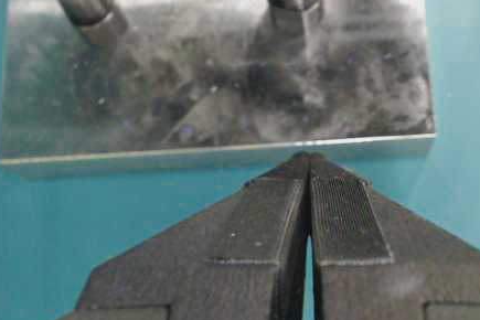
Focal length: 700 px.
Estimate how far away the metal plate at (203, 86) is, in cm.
24.6
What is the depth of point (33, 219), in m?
0.252
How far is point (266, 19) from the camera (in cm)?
24.6
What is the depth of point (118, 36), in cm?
24.5
